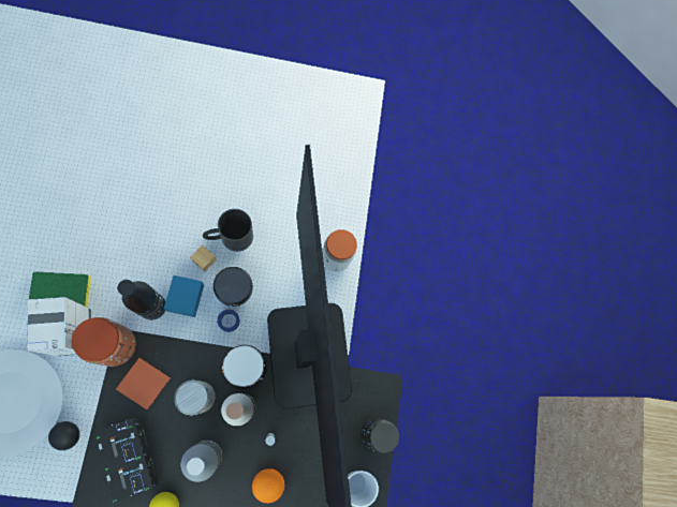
camera to the surface at [131, 438] distance pls
(in metres)
Answer: 1.14 metres
Tell me how far into the scene the surface at [61, 333] sits, measured from the camera. (in metres)
Answer: 1.07 metres
Estimate the distance between the camera and the jar located at [380, 435]. (in metres)
Answer: 1.14 metres
I want to know how far the block located at [184, 296] is from the camera. (in metres)
Answer: 1.23 metres
